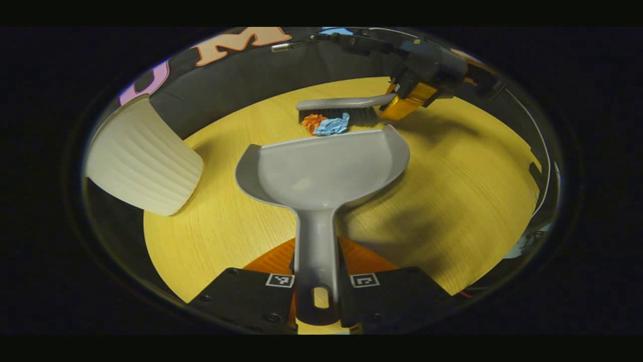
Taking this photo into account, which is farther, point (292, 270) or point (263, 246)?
point (263, 246)

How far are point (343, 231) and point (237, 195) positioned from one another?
154 mm

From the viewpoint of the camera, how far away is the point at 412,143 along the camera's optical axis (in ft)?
0.706

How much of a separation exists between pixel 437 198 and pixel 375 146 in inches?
4.66

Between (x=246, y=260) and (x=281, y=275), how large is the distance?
0.338 ft

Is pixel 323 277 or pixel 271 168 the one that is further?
pixel 271 168

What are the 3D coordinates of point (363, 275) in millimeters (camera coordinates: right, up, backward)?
(23, -57, -70)

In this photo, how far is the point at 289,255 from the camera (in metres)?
0.103

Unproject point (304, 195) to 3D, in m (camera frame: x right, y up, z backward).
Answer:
(-0.020, -0.018, -0.184)

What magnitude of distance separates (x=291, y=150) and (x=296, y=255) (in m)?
0.177

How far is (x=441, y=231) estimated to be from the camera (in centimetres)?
13.2

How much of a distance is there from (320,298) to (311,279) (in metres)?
0.048

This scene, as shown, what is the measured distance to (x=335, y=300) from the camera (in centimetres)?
7.0

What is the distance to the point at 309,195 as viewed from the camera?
18.4 cm

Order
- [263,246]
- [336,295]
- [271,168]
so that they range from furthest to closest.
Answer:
[271,168]
[263,246]
[336,295]

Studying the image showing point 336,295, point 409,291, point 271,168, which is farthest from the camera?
point 271,168

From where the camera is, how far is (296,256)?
0.322 ft

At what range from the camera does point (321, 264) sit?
0.102 m

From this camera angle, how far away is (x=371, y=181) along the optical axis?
0.596 ft

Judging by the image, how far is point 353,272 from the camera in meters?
0.082

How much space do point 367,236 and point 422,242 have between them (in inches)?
2.42

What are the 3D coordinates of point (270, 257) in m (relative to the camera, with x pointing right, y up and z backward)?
(-0.037, -0.061, -0.098)

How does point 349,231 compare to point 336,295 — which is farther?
point 349,231
